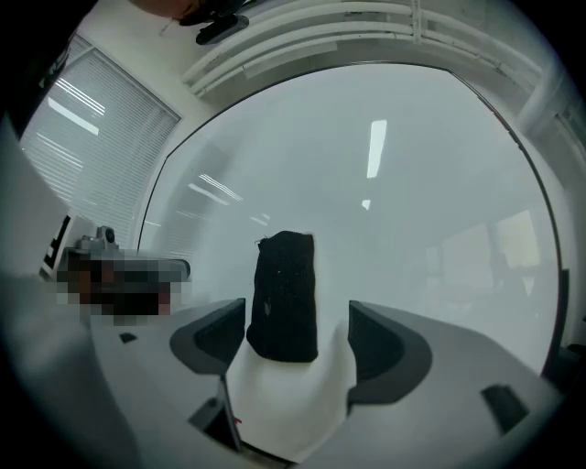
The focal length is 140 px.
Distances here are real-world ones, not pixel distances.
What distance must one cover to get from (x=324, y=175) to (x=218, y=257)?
192 millimetres

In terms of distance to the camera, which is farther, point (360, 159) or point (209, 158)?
point (209, 158)

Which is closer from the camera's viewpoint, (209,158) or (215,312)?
(215,312)

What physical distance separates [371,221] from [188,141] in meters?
0.68

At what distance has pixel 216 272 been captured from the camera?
19.0 centimetres

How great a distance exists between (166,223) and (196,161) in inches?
7.55

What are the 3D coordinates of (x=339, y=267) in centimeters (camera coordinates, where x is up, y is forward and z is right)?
(-3.3, 13.4, 4.5)

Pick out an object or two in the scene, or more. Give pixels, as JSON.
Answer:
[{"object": "eraser", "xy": [286, 294]}]

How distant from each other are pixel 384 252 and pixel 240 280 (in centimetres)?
17.3

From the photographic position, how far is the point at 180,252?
24.1cm

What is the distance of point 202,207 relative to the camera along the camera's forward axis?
240mm

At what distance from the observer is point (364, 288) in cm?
12.1

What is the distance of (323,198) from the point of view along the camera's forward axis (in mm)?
157

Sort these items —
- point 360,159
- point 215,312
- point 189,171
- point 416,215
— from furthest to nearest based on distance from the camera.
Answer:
point 189,171
point 360,159
point 416,215
point 215,312

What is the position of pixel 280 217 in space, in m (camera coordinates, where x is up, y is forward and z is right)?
(0.022, 0.171, -0.018)

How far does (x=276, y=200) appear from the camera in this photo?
18.0cm

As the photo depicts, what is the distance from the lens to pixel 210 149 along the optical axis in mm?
295

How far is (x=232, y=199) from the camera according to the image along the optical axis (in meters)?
0.21
